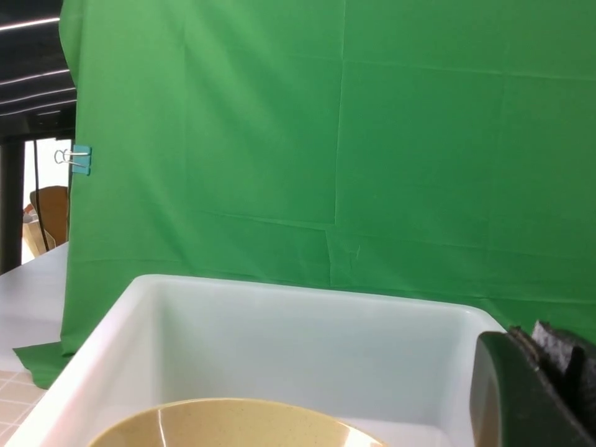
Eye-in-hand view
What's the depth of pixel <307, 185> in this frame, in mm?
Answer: approximately 690 mm
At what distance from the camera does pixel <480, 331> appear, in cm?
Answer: approximately 63.5 cm
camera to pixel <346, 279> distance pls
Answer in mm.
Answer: approximately 702 mm
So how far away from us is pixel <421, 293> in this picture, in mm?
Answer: approximately 699 mm
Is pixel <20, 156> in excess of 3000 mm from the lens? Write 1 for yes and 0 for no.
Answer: 0
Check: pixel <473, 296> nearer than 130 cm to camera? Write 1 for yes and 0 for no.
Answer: 1
